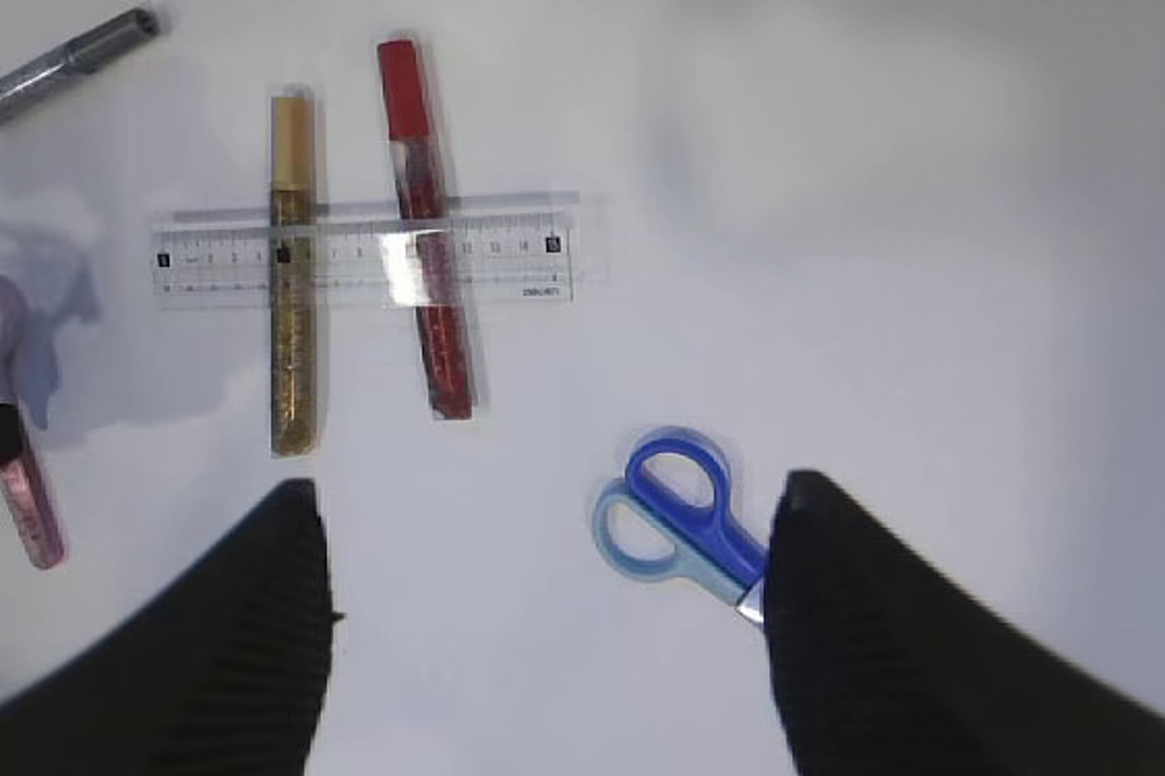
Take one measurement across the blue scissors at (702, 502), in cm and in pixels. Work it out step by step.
Actual span ≈ 4.5 cm
Edge pixels: (674, 577), (721, 453)
Span in pixels = √((721 − 674)² + (577 − 453)²) = 133 px
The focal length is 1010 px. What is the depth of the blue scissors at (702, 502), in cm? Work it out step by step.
Depth = focal length × actual span ÷ span in pixels = 1010 × 4.5 ÷ 133 = 34.2 cm
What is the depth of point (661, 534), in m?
0.341
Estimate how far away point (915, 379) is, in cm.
30.9
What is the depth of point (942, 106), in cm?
29.7
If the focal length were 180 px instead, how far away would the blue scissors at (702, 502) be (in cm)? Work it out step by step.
Depth = focal length × actual span ÷ span in pixels = 180 × 4.5 ÷ 133 = 6.1 cm
